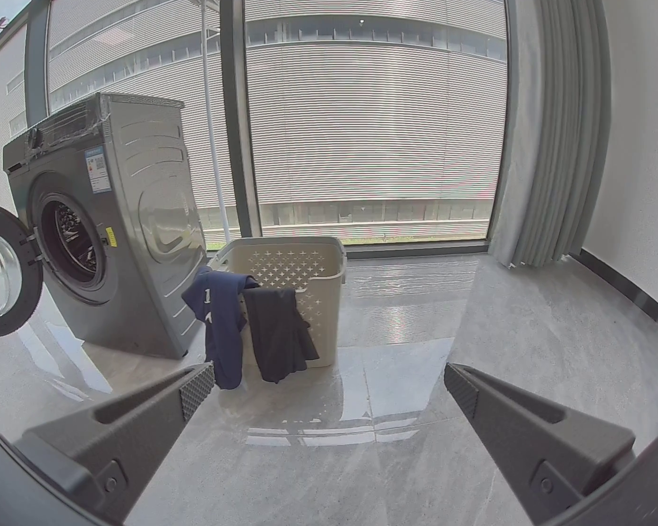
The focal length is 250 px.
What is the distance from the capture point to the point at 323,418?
1.994 ft

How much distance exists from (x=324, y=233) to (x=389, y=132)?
64.8 centimetres

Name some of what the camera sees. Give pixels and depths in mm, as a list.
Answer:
- basket (284,277): 855 mm

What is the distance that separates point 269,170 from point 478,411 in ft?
4.219

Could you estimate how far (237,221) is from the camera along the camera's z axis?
4.184 ft

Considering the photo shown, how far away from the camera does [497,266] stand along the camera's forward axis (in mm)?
1243

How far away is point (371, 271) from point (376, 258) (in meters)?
0.150

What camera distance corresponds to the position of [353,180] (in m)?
1.241

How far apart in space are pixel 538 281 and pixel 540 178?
542 mm

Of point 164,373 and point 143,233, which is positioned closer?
point 143,233

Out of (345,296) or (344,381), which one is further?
(345,296)

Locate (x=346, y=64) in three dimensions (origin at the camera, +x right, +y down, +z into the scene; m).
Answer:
(0.087, -0.941, 0.950)

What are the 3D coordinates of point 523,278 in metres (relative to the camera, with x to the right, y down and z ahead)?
(1.048, 0.103, 1.117)

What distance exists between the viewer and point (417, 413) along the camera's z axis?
0.603 metres

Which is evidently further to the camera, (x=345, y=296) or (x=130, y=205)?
(x=345, y=296)

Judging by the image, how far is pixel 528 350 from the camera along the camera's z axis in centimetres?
73.0

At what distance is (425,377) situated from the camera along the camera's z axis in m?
0.702

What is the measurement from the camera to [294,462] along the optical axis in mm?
501
